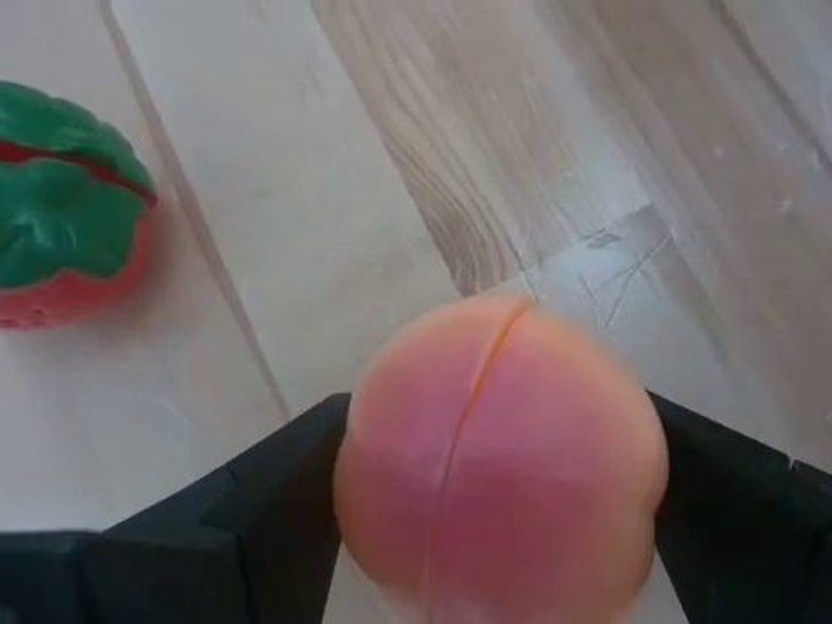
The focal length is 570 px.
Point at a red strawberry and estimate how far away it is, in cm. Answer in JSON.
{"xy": [14, 184], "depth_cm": 9.2}
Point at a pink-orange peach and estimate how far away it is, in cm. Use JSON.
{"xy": [505, 458], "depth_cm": 6.6}
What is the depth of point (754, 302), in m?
0.112
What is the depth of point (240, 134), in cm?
12.9
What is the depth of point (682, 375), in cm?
11.2
